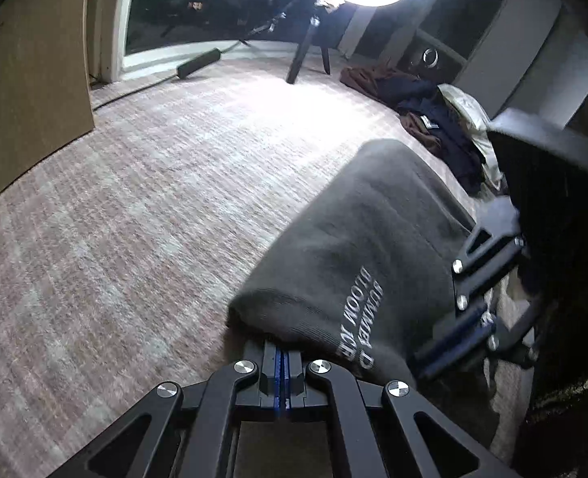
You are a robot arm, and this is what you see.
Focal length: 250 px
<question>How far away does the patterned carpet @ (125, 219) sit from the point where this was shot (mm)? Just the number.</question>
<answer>132</answer>
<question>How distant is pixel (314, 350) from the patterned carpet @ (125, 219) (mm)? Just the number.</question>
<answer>135</answer>
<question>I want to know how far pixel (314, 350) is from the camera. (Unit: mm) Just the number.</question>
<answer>89</answer>
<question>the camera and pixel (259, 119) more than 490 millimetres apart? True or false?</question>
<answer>False.</answer>
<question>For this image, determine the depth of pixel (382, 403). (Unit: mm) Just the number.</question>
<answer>60</answer>
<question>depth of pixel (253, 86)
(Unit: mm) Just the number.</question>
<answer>303</answer>
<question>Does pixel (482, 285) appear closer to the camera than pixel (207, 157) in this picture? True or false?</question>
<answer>True.</answer>
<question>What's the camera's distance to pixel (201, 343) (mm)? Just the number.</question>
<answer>112</answer>
